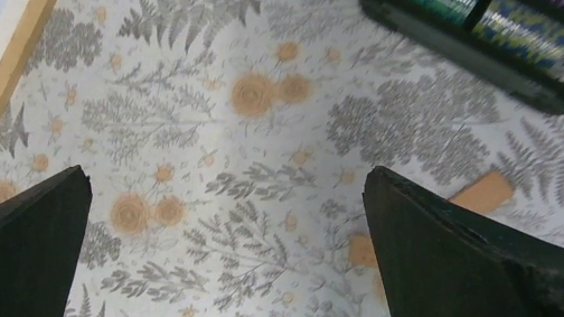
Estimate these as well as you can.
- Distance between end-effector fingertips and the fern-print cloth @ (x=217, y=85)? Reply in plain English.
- Estimated at 34.8 centimetres.
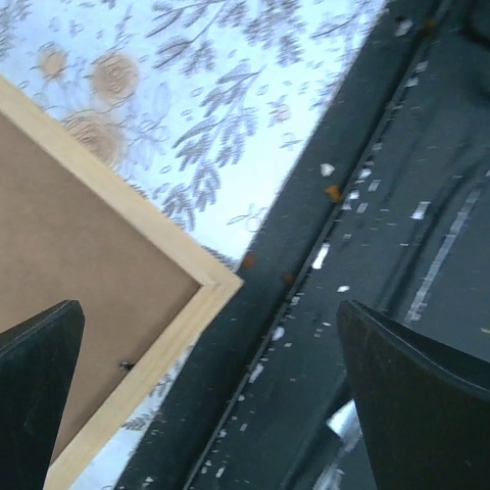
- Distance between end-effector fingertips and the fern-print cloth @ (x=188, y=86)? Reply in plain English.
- Estimated at 15.0 centimetres.
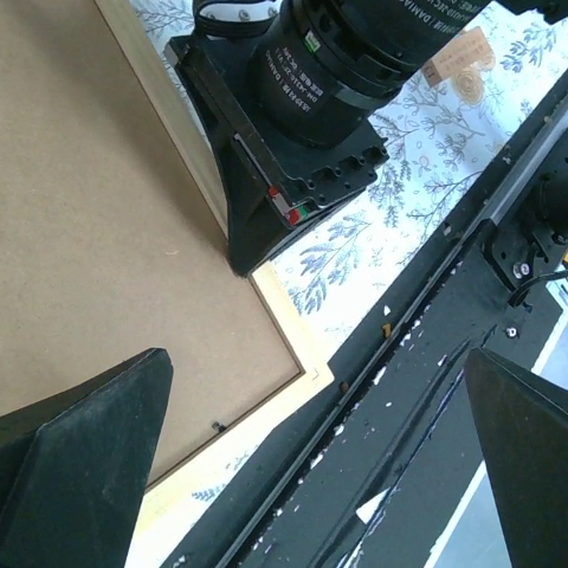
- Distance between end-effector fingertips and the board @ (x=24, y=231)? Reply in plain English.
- Estimated at 18.7 centimetres.
